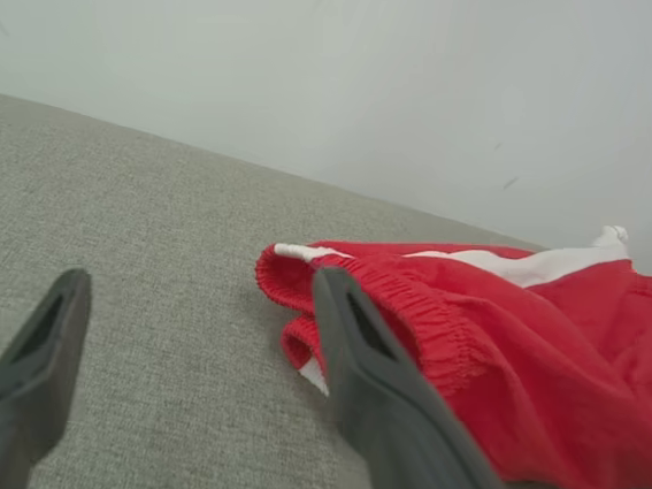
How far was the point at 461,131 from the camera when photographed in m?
0.61

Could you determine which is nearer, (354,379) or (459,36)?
(354,379)

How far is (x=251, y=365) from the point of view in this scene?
22.0 cm

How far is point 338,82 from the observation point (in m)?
0.57

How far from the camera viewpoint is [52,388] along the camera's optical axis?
73 mm

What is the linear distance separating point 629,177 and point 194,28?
47.4 cm

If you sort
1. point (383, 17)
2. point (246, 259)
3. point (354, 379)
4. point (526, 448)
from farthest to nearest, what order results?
point (383, 17) > point (246, 259) > point (526, 448) > point (354, 379)

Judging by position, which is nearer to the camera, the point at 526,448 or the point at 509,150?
the point at 526,448

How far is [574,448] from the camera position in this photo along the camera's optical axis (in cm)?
22.8

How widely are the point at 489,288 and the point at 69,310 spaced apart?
183 millimetres

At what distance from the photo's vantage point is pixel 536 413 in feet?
0.71

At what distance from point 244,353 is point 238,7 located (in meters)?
0.40

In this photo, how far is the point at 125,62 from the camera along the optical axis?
0.53 meters

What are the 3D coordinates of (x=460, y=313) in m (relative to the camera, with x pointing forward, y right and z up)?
(0.215, 0.047, -0.025)

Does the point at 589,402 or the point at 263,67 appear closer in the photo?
the point at 589,402

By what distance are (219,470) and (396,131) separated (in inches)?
18.65

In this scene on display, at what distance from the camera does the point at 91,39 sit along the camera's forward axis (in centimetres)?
51.0

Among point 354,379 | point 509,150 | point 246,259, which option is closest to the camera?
point 354,379

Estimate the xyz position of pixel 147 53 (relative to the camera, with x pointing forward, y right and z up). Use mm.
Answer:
(525, -172, 188)

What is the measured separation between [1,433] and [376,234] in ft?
1.03

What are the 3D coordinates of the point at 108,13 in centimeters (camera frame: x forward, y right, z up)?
(50.1, -20.4, 22.2)

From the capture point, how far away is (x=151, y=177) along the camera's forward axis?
1.074ft

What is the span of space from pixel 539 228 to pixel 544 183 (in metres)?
0.05
